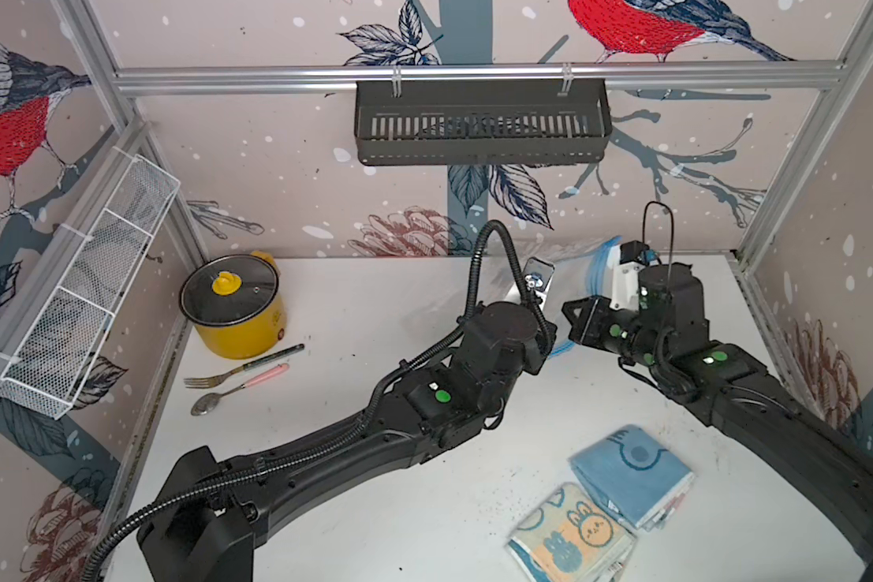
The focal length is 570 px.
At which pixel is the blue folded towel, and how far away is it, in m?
(632, 472), 0.904 m
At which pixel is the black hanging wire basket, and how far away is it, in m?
(394, 127), 0.948 m
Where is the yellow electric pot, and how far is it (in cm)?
(233, 302), 109.0 cm
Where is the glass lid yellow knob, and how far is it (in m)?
(232, 289), 0.996 m
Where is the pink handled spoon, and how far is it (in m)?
(209, 401), 1.015 m
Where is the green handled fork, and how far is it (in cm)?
(193, 383), 102.9 cm
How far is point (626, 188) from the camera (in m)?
1.152
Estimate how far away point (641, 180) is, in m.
1.138
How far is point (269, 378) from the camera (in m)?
1.034
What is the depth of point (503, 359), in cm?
56.2
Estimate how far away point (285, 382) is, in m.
1.045
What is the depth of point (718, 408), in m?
0.571
